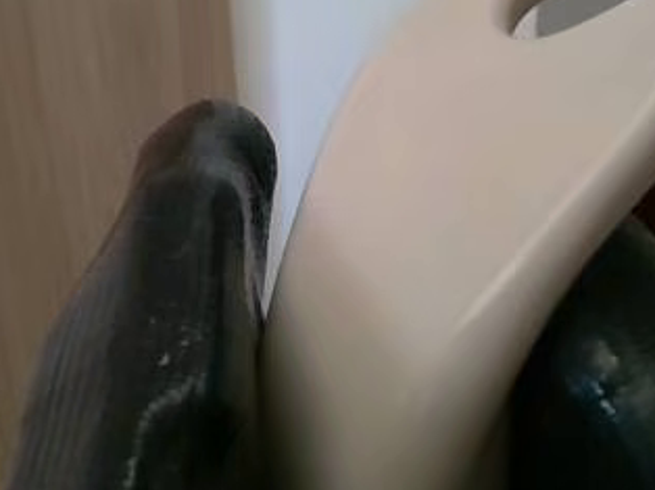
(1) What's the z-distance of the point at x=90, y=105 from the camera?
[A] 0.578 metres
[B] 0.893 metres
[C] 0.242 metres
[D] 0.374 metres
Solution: [B] 0.893 metres
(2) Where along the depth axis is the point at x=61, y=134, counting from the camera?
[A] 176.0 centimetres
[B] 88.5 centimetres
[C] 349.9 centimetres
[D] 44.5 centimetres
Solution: [B] 88.5 centimetres
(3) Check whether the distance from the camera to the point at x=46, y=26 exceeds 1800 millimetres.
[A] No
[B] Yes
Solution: [A] No
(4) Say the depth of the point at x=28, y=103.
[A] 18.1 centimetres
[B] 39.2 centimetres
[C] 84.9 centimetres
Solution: [C] 84.9 centimetres
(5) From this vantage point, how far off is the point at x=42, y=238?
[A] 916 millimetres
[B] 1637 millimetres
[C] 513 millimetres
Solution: [A] 916 millimetres
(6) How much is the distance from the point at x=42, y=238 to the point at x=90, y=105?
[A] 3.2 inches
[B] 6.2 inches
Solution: [B] 6.2 inches
